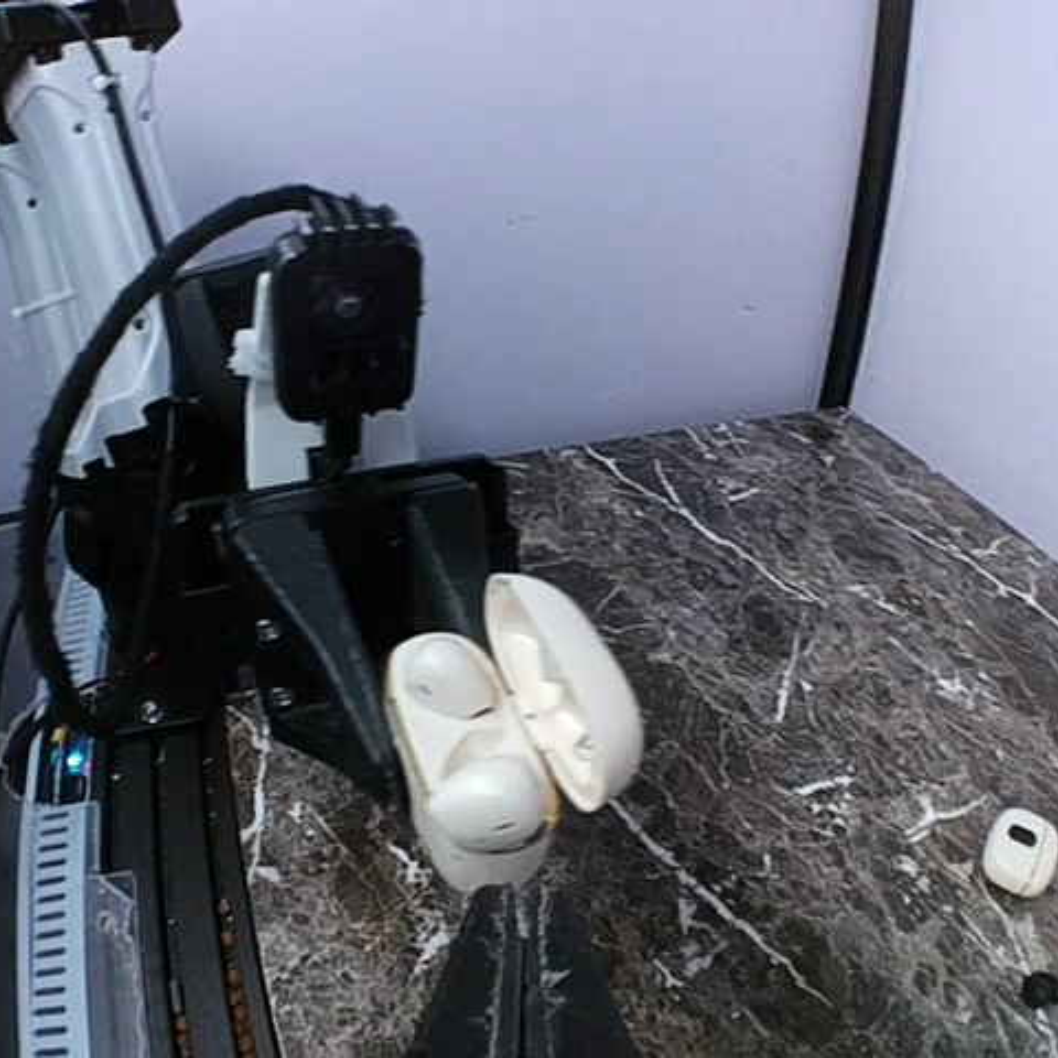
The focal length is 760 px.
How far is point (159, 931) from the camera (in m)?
0.31
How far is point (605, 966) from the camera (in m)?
0.31
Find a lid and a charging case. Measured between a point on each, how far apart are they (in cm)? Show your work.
Lid: pixel (574, 699), depth ≈ 12.7 cm
Charging case: pixel (530, 721), depth ≈ 13.8 cm
Difference across the image ≈ 1.0 cm
Depth difference = 13.8 - 12.7 = 1.1 cm
Straight-line distance = sqrt(difference across the image^2 + depth difference^2) = sqrt(1.0^2 + 1.1^2) = 1.5 cm
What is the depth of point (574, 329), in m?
0.73
